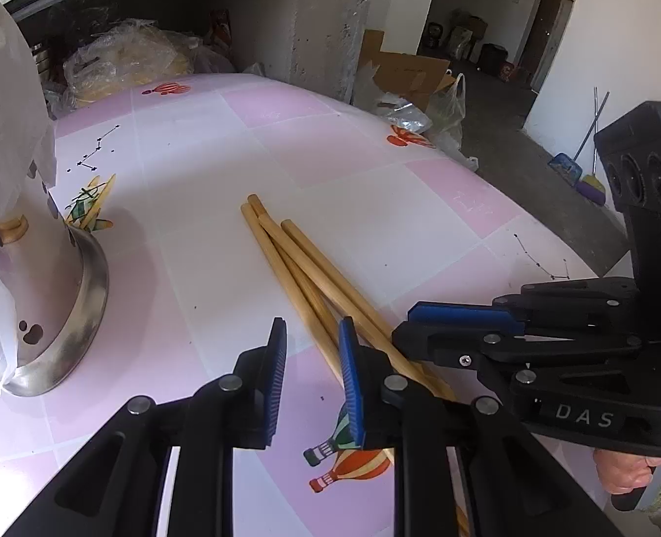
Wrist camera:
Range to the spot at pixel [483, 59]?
The spot at pixel [483, 59] has a depth from the camera of 301.0 centimeters.
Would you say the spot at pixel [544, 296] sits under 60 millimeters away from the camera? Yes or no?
No
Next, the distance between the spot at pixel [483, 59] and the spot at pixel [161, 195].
The estimated distance from the spot at pixel [161, 195] to the spot at pixel [483, 59] is 457.9 centimeters.
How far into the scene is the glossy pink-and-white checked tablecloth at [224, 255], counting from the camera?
The range from the camera to the glossy pink-and-white checked tablecloth at [224, 255] is 16.3 centimeters.
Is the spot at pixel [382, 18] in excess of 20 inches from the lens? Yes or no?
Yes
